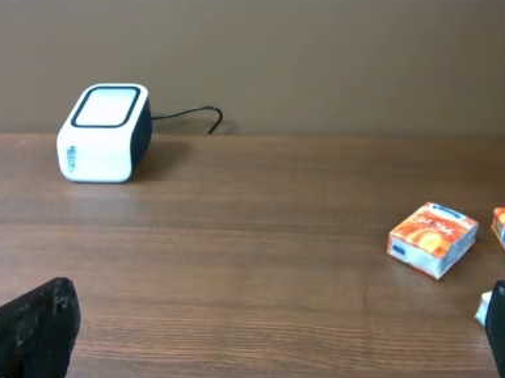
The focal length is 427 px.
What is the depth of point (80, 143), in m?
0.49
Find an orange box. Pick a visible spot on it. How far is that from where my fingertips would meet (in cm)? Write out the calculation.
Where the fingertips would meet: at (282, 300), depth ≈ 9.5 cm
Orange box: at (433, 239), depth ≈ 36.6 cm
Forward = object depth - fingertip depth = 36.6 - 9.5 = 27.1 cm
Right of the fingertips ≈ 13.0 cm
Down from the fingertips ≈ 4.8 cm
Total distance = √(forward² + right² + down²) = √(27.1² + 13.0² + 4.8²) = 30.4 cm
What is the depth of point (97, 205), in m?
0.47
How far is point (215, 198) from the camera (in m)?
0.48
